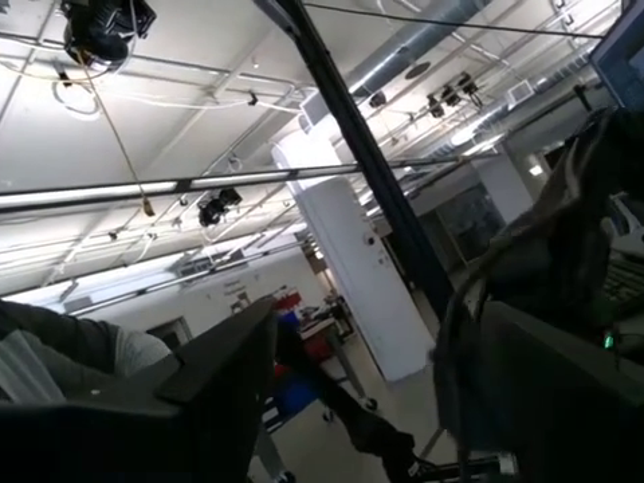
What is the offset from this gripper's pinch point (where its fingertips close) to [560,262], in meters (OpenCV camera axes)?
(0.138, -0.006, 0.165)

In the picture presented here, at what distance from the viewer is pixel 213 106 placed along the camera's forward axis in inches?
142.38

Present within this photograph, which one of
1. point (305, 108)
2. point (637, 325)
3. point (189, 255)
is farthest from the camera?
point (189, 255)

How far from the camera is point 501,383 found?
9.3 cm

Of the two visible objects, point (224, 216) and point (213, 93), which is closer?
point (213, 93)

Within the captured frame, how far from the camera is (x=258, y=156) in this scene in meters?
4.652

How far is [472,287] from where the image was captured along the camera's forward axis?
319 mm

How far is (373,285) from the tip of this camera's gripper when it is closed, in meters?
4.236

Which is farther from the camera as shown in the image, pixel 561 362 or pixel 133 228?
pixel 133 228

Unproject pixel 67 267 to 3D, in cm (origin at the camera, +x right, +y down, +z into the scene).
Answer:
(-283.5, 29.2, 496.4)

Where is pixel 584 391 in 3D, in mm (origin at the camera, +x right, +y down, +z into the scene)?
(41, 23, 66)

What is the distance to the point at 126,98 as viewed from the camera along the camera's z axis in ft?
10.152

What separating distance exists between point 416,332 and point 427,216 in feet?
4.549

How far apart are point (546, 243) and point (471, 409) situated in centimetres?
12.0

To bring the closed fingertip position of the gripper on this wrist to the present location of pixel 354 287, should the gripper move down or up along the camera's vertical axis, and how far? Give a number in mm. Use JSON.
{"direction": "down", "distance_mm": 436}

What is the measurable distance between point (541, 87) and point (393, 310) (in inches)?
123.26

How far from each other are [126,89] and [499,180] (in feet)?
12.691

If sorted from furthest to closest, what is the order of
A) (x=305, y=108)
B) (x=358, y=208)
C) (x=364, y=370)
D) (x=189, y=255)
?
(x=189, y=255)
(x=364, y=370)
(x=358, y=208)
(x=305, y=108)

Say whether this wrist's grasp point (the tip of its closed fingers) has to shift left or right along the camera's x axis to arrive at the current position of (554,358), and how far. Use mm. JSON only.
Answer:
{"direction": "right", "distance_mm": 25}

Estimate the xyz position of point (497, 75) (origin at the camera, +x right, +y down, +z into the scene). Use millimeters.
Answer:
(2066, -1953, 5048)

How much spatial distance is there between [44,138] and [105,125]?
0.396 metres

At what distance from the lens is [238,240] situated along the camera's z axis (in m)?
5.367

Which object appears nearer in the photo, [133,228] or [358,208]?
[358,208]

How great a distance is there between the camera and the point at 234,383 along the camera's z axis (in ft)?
0.250

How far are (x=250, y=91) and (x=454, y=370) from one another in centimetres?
378.9

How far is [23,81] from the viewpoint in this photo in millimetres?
2558

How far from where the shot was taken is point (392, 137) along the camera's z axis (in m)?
5.236
